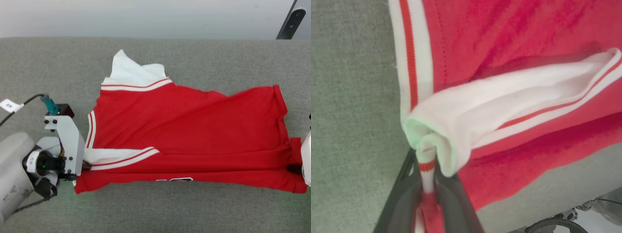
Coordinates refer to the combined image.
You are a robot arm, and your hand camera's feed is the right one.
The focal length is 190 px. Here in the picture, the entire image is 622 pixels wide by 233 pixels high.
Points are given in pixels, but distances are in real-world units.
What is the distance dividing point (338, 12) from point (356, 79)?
37 mm

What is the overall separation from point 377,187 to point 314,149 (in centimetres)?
5.1

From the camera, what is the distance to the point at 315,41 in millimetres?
91

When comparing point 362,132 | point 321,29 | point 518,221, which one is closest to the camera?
point 321,29

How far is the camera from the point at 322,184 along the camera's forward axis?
0.113m

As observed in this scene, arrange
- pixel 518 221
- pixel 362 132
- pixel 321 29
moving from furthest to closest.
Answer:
1. pixel 518 221
2. pixel 362 132
3. pixel 321 29

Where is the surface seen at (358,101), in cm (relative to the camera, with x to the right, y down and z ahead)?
(-6.6, -1.0, 10.8)

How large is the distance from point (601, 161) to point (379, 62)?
24.3cm

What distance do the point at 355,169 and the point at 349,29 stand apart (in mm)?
89

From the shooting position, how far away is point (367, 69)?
10.5 centimetres

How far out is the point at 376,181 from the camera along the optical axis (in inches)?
5.06

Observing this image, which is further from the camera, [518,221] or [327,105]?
[518,221]

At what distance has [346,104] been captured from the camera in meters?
0.105

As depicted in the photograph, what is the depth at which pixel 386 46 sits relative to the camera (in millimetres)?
107

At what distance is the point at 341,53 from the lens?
0.321 feet

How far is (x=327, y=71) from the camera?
9.7 cm

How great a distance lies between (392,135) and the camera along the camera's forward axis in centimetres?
12.2

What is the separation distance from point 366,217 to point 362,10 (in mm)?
144

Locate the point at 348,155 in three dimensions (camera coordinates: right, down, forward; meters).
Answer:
(-0.078, 0.026, 0.114)

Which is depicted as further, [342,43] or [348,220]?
[348,220]

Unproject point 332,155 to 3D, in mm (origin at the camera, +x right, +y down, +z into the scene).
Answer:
(-86, 26, 110)
